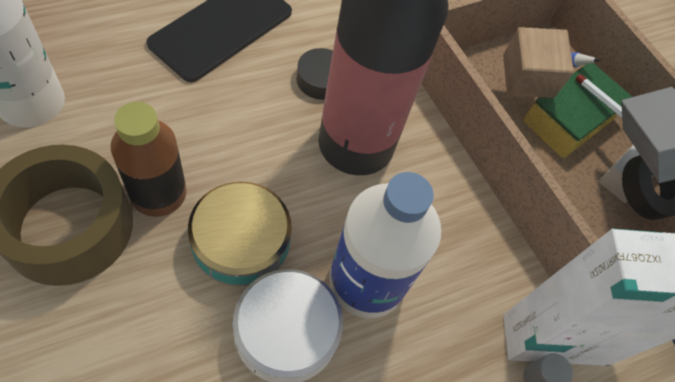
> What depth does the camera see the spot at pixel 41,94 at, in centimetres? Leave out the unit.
51.9
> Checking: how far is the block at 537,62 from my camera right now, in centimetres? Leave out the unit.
54.0
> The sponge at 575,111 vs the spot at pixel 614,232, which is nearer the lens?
spot at pixel 614,232
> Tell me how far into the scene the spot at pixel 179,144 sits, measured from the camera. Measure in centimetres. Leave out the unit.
55.3
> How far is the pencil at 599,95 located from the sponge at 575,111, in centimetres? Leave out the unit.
2.9
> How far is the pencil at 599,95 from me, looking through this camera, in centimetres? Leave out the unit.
57.6
